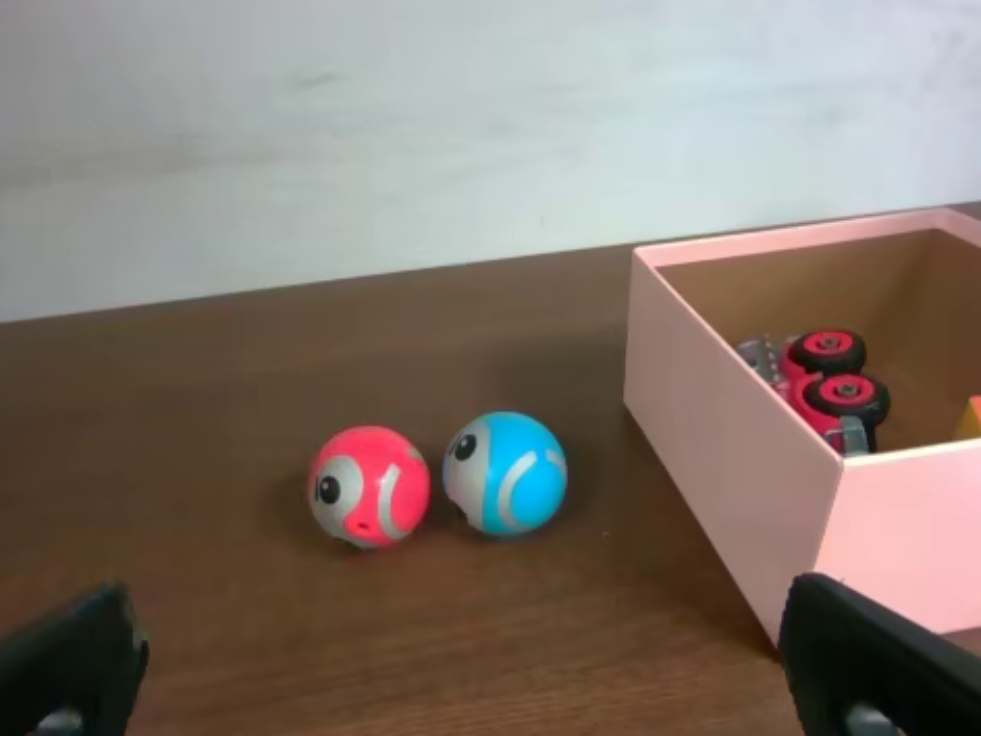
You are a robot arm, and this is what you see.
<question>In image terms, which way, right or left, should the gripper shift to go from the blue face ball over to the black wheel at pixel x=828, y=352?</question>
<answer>right</answer>
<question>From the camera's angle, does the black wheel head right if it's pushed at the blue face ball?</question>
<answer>no</answer>
